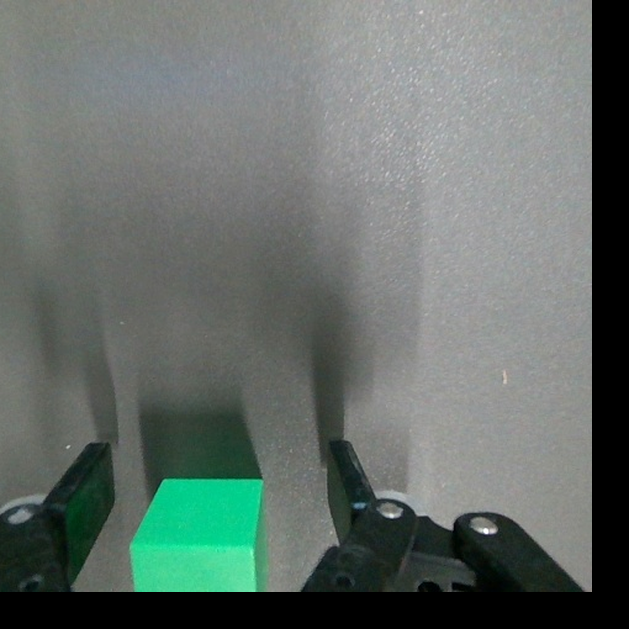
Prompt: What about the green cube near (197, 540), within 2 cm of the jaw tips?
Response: no

